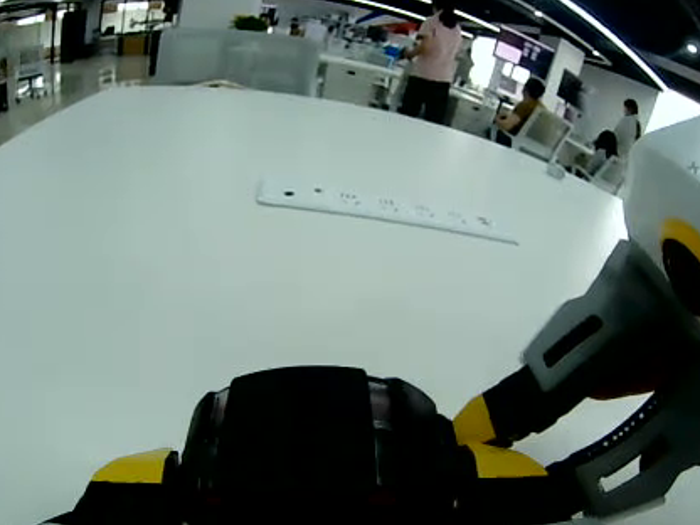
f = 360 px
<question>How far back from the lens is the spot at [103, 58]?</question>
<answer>Around 3946 millimetres.</answer>
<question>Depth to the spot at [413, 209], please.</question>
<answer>381 millimetres, roughly.</answer>
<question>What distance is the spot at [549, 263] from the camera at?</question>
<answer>About 371 millimetres from the camera.</answer>
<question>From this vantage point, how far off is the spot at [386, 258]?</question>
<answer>Looks like 290 millimetres.</answer>
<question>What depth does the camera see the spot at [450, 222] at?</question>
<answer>Its depth is about 380 millimetres.</answer>
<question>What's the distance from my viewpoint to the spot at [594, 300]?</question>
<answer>Maybe 115 millimetres.</answer>
